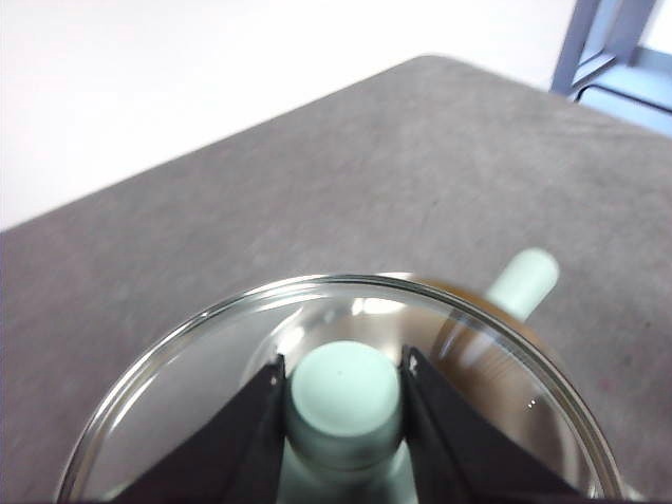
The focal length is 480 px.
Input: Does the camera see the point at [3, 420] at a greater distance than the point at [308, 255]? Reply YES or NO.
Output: NO
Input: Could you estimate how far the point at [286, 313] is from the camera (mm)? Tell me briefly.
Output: Somewhere near 187 millimeters.
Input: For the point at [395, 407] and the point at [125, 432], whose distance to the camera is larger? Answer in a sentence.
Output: The farther one is the point at [125, 432].
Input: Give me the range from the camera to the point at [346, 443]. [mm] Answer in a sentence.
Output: The depth is 104 millimeters.
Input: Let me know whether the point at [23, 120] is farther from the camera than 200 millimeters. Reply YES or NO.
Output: YES
